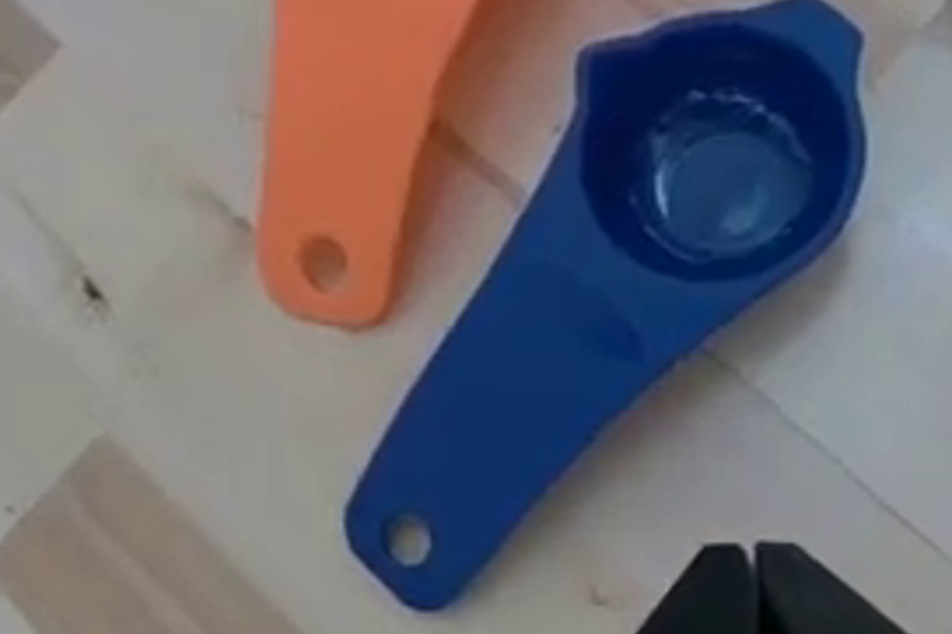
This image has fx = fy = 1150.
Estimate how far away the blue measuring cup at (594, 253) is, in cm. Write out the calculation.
Real size ≈ 12.1 cm
Edge pixels: (364, 473), (841, 19)
Apparent size = √((841 − 364)² + (473 − 19)²) = 659 px
Depth = focal length × real size / apparent size = 1150 × 12.1 / 659 = 21.1 cm
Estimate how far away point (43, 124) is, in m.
0.251
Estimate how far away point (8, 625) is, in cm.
23.1
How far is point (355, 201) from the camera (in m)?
0.221
